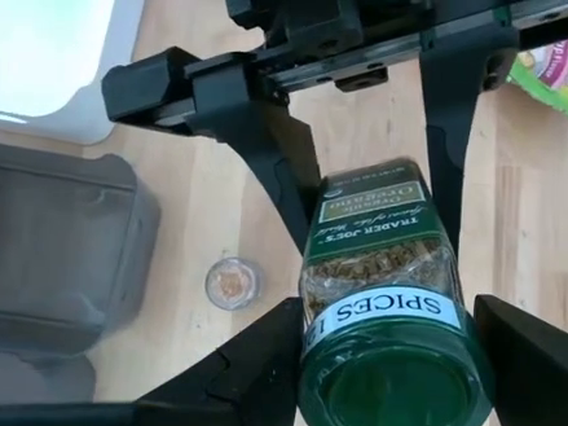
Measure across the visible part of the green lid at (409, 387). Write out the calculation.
Real size ~ 4.0 cm
Edges: (300, 398), (491, 379)
Apparent size = sqrt((491 - 300)**2 + (398 - 379)**2) = 192 px
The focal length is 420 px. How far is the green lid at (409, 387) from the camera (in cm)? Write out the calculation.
Depth = focal length * real size / apparent size = 420 * 4.0 / 192 = 8.8 cm
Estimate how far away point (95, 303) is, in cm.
34.6
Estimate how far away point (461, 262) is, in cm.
38.4
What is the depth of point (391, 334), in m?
0.082
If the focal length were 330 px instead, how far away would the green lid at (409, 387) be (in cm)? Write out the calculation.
Depth = focal length * real size / apparent size = 330 * 4.0 / 192 = 6.9 cm
